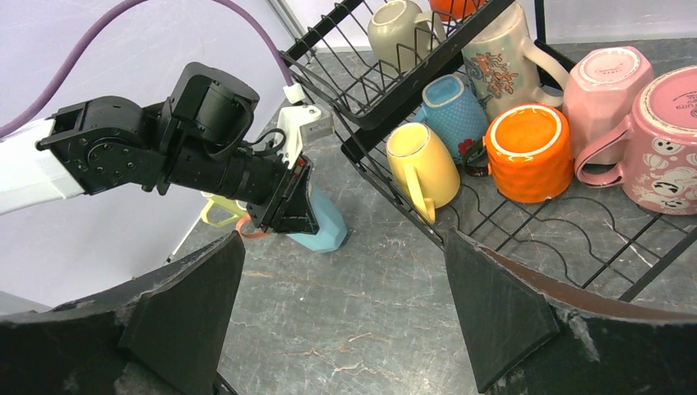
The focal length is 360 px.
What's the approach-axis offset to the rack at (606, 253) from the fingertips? 11.4 centimetres
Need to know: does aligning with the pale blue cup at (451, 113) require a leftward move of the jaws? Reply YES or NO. NO
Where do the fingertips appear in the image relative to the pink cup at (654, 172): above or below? below
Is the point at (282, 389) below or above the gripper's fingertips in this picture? below
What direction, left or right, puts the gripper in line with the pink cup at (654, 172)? right
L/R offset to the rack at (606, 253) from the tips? 28.3 centimetres right
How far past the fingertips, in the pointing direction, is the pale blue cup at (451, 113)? 27.8 centimetres
